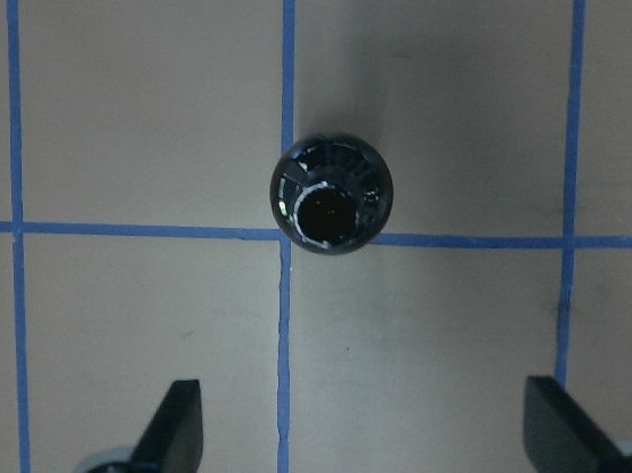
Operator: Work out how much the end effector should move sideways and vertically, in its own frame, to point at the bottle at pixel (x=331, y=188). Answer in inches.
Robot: Left by 0.2 inches / up by 2.1 inches.
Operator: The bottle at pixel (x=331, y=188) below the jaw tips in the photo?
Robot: No.
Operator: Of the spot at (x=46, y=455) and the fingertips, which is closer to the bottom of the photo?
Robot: The spot at (x=46, y=455).
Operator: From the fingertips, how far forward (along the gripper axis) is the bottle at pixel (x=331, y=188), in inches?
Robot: Approximately 4.3 inches.
